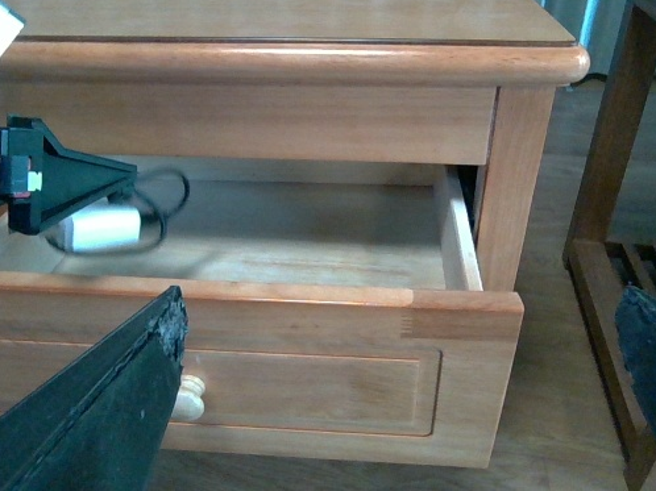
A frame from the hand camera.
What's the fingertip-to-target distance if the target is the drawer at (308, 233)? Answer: 0.393 m
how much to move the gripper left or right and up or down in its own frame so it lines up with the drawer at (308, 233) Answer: 0.046 m to the left and 0.218 m down
